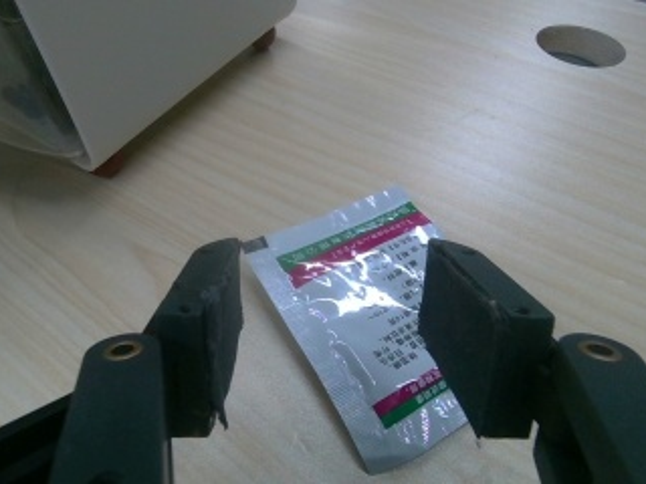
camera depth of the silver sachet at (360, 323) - 13.8 cm.
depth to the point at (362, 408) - 12.4 cm.
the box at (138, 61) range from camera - 16.0 cm.
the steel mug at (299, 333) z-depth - Steel mug not found.
